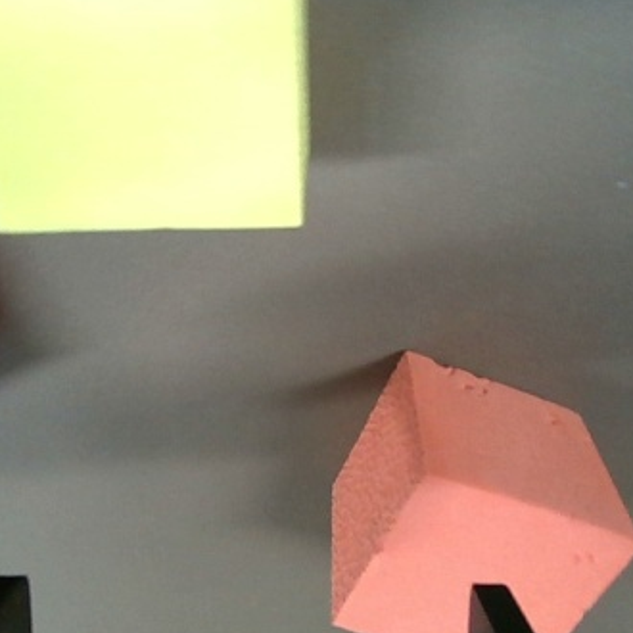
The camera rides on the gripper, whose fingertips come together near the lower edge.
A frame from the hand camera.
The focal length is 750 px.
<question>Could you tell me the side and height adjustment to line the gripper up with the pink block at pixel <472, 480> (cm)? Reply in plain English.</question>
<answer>5 cm to the right and 3 cm up in the gripper frame.</answer>
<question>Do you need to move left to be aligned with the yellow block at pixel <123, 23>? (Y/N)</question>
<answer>Y</answer>
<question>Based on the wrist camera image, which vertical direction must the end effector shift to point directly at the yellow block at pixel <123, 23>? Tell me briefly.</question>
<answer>Up, in the image.</answer>
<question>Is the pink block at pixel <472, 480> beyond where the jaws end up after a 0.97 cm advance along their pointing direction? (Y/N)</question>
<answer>Y</answer>
